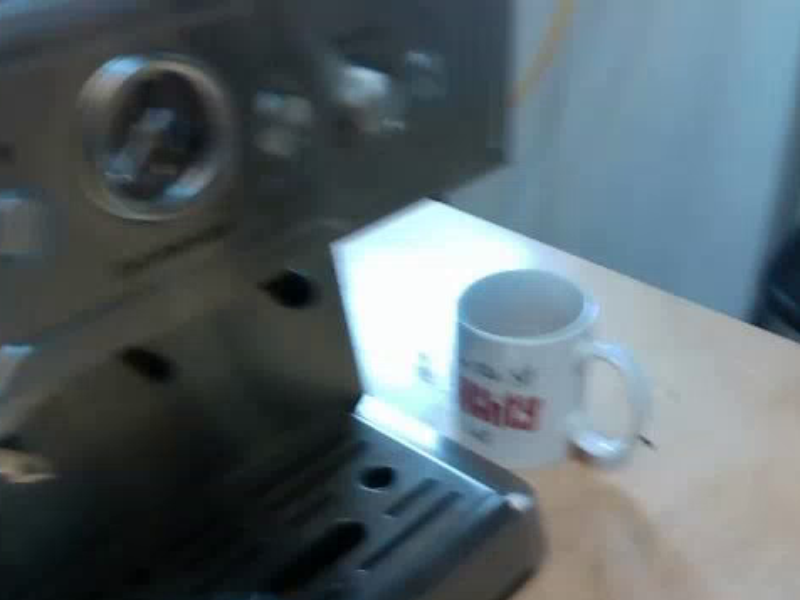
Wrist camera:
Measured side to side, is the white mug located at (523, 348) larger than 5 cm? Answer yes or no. yes
